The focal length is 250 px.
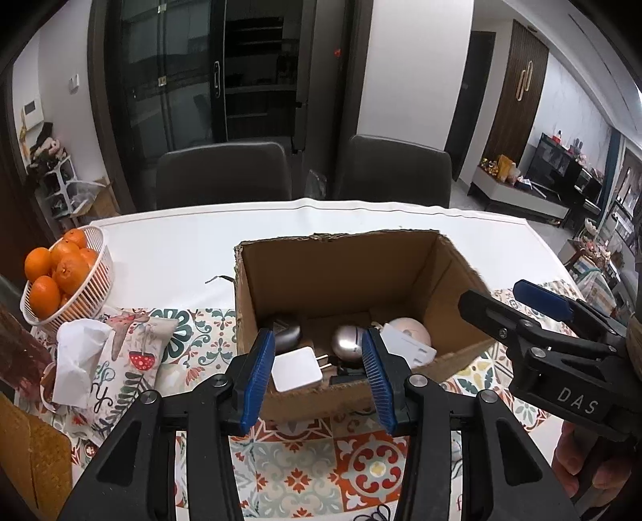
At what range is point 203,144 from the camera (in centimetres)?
121.6

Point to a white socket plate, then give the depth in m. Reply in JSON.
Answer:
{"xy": [407, 348], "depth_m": 0.268}

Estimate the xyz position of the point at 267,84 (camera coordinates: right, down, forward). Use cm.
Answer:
(-61.8, -230.6, 232.8)

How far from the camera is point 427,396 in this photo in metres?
0.06

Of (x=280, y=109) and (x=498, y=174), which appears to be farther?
(x=280, y=109)

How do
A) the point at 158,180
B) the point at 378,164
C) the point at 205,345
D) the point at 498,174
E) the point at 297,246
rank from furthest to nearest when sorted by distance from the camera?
the point at 498,174 > the point at 378,164 > the point at 158,180 > the point at 205,345 > the point at 297,246

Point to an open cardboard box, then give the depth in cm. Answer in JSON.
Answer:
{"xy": [341, 277], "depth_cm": 28.9}

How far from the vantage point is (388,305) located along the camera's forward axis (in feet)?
1.18

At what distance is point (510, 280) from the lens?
17.30 inches

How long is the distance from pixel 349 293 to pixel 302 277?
0.239 feet

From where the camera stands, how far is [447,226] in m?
0.55

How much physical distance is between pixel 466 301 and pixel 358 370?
191 mm

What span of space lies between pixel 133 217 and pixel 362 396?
25.65 inches

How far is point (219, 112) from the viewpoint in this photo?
3.505ft

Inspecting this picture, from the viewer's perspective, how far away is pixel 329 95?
118.8 cm

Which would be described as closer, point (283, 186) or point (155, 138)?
point (283, 186)

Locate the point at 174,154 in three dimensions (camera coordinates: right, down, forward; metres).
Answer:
(-0.380, -0.311, 0.517)

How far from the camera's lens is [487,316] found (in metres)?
0.10

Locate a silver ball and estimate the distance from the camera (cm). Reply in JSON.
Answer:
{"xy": [347, 343], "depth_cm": 28.5}

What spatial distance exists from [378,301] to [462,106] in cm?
329.0

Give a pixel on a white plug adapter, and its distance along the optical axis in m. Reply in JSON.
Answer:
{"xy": [296, 369], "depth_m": 0.259}
